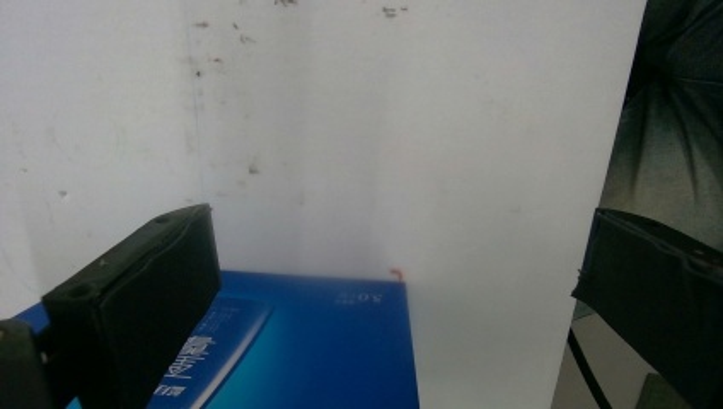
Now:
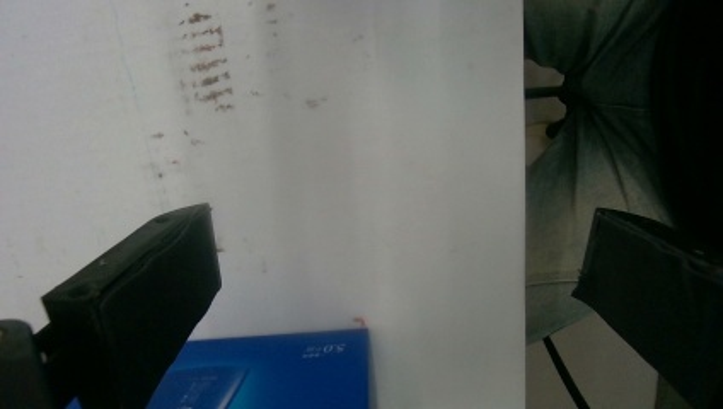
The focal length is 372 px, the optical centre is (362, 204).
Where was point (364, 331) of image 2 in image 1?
[401, 285]
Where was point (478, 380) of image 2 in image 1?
[511, 354]
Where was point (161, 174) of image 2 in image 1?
[199, 73]
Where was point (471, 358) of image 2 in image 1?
[509, 329]
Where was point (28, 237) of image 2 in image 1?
[37, 126]
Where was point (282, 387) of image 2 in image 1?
[315, 330]
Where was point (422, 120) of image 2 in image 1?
[513, 51]
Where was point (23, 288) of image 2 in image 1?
[25, 185]
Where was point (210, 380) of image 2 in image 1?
[233, 312]
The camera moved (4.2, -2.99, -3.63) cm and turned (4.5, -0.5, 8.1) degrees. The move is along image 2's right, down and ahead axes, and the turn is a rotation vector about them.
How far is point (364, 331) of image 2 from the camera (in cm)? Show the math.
In image 1: (401, 285)
Lens distortion: small
Corrected for the turn = (401, 285) rotated by (-4.5, 0.5, -8.1) degrees = (418, 309)
Disparity in x = 418 - 364 = 54 px
Pixels from centre = 418 - 362 = 56 px
Depth = (focal length * move right - pixels from centre * move ahead) / disparity = (372 * 4.2 - 56 * (-3.63)) / 54 = (1562.4 - (-203.28)) / 54 = 1765.68 / 54 = 32.7 cm
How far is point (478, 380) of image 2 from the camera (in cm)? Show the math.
In image 1: (511, 354)
Lens distortion: small
Corrected for the turn = (511, 354) rotated by (-4.5, 0.5, -8.1) degrees = (542, 366)
Disparity in x = 542 - 478 = 64 px
Pixels from centre = 542 - 362 = 180 px
Depth = (focal length * move right - pixels from centre * move ahead) / disparity = (372 * 4.2 - 180 * (-3.63)) / 64 = (1562.4 - (-653.4)) / 64 = 2215.8 / 64 = 34.6 cm
